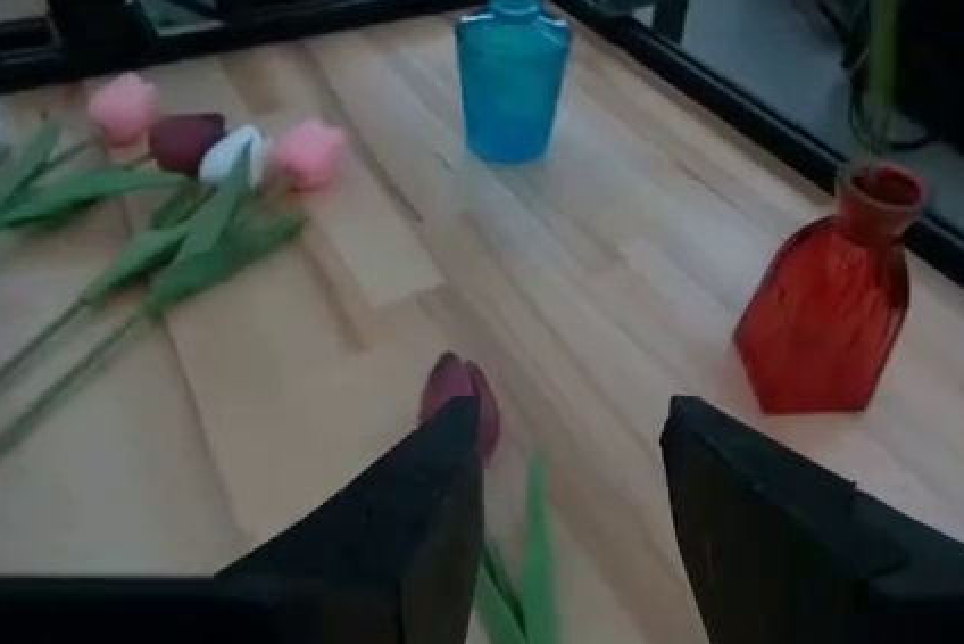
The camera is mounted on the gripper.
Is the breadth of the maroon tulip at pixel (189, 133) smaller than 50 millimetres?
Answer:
Yes
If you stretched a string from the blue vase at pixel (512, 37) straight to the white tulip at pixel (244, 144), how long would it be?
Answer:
164 millimetres
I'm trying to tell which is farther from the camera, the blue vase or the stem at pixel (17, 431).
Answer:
The blue vase
